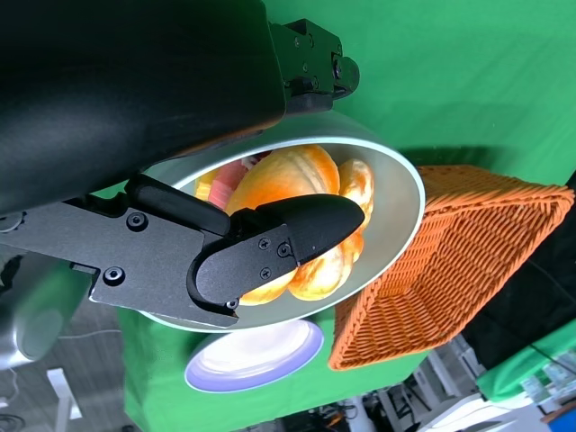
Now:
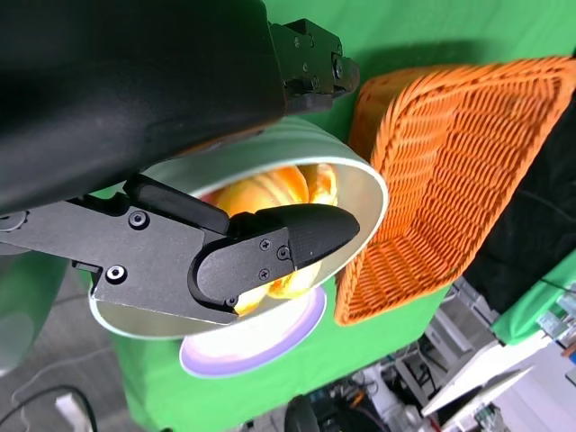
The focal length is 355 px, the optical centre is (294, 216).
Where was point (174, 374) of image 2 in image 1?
[174, 383]
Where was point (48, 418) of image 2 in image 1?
[36, 386]
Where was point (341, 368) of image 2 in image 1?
[326, 397]
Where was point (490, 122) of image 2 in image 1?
[495, 218]
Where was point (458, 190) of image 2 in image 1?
[458, 267]
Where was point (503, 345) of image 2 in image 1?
[485, 399]
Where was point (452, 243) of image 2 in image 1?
[445, 311]
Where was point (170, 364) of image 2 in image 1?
[174, 374]
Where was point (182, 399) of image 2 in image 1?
[176, 404]
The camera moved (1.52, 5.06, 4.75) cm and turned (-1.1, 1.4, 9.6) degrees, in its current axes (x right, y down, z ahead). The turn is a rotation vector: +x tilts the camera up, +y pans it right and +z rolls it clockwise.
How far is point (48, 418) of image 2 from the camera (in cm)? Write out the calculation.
In image 1: (36, 386)
Lens distortion: small
With the camera's turn undone = (36, 386) rotated by (1.1, -1.4, -9.6) degrees = (57, 422)
Disparity in x = 57 − 48 = 9 px, too small to triangulate
Estimated depth ≈ 162.1 cm
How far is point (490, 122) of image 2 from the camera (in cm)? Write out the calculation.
In image 1: (495, 218)
Lens distortion: small
With the camera's turn undone = (495, 218) rotated by (1.1, -1.4, -9.6) degrees = (481, 179)
Disparity in y = 179 − 122 = 57 px
Pixels from centre = 179 − 216 = -37 px
Depth = (focal length × move down − pixels from centre × move ahead) / disparity = (355 × 5.06 − (-37) × 4.75) / 57 = (1796.3 − (-175.75)) / 57 = 1972.05 / 57 = 34.6 cm
